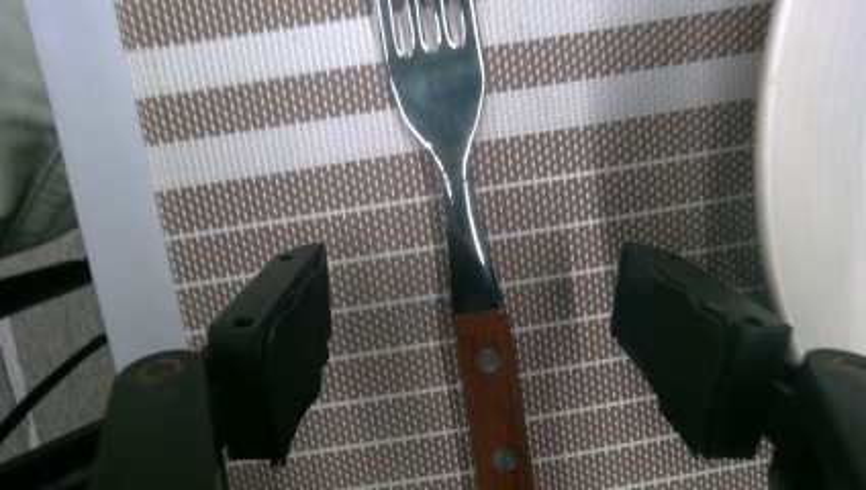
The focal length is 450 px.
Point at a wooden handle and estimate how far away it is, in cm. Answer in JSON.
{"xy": [485, 341], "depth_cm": 10.9}
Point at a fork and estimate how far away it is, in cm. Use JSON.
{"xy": [434, 62], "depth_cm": 10.8}
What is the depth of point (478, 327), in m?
0.110
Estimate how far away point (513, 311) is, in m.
0.119
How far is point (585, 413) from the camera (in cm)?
12.4
